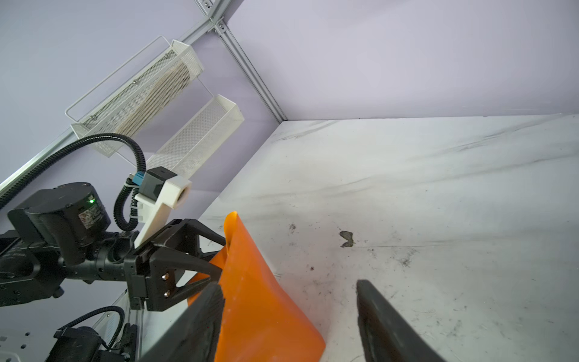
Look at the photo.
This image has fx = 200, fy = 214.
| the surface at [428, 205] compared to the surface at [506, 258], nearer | the surface at [506, 258] |
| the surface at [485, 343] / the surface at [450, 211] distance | 135 millimeters |
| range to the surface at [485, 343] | 185 millimeters |
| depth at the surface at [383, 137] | 427 millimeters |
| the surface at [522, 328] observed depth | 178 millimeters |
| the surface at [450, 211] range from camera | 269 millimeters |
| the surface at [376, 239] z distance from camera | 302 millimeters |
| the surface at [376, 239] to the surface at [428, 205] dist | 84 millimeters |
